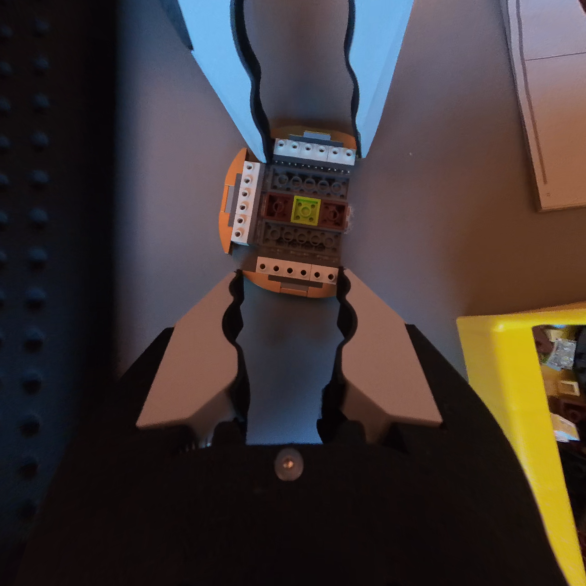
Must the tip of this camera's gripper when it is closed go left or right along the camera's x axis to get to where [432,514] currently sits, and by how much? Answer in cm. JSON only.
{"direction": "right", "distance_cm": 2.6}

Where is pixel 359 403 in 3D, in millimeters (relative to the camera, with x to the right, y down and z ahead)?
(18, 30, 67)

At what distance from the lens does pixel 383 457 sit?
0.051 metres

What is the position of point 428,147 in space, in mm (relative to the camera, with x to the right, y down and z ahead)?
(87, -93, 157)

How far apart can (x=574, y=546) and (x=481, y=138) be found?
0.680 ft

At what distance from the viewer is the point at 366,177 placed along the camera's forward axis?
15.7 centimetres

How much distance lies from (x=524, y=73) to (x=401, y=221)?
12.3cm

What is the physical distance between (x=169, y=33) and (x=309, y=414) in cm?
26.3

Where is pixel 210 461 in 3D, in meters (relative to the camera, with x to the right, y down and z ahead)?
(-0.017, 0.035, 0.051)

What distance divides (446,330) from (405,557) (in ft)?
0.453

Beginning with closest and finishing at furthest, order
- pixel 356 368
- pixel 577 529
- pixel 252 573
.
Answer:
pixel 252 573
pixel 356 368
pixel 577 529

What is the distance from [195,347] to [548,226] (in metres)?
0.214

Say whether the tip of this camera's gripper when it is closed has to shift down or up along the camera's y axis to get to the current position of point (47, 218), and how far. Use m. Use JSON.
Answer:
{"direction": "up", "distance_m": 0.029}

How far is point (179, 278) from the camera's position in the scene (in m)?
0.156

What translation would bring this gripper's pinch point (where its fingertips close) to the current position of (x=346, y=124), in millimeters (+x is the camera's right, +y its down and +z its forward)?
(36, -96, 6)

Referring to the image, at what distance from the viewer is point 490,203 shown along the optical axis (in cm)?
15.5

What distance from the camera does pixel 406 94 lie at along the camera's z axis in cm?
15.9

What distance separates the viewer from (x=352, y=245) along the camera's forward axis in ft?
0.510

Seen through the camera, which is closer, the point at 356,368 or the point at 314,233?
the point at 356,368

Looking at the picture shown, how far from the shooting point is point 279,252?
0.147 m

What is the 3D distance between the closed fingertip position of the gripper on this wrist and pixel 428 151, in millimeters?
118

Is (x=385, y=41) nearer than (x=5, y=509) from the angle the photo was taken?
Yes

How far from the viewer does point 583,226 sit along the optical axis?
15.3 centimetres

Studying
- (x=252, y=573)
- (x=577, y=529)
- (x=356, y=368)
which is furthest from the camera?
(x=577, y=529)

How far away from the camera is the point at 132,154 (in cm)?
16.0

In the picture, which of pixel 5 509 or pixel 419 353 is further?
pixel 5 509

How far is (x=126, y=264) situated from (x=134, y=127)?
0.296 ft
